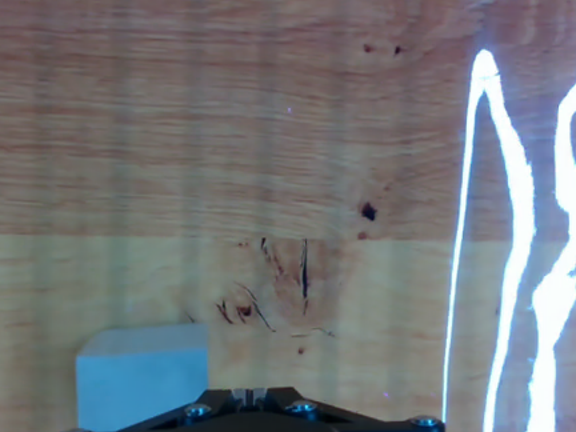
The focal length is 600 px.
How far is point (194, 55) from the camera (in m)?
0.334
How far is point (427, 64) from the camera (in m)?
0.346
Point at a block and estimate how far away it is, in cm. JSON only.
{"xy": [140, 364], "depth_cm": 27.8}
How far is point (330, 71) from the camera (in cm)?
34.1
